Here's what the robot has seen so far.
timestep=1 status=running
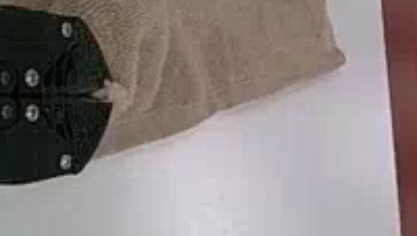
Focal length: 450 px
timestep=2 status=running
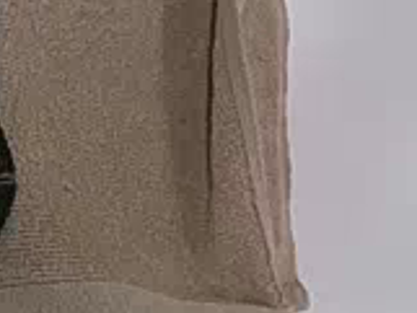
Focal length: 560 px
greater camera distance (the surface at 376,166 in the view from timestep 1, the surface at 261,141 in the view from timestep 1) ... The surface at 376,166 in the view from timestep 1
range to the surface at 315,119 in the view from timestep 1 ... 40.8 cm
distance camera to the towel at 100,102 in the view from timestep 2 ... 25.7 cm
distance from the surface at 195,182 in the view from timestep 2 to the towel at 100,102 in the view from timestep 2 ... 6.2 cm
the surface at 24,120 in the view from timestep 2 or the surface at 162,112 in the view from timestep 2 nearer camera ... The surface at 24,120 in the view from timestep 2
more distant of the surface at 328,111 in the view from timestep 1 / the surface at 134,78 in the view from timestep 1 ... The surface at 328,111 in the view from timestep 1
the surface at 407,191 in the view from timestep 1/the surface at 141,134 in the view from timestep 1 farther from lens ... The surface at 407,191 in the view from timestep 1
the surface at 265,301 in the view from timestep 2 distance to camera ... 28.4 cm
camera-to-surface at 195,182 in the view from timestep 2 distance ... 28.2 cm
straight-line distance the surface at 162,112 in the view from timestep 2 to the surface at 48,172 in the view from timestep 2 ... 6.7 cm
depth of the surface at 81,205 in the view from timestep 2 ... 24.0 cm
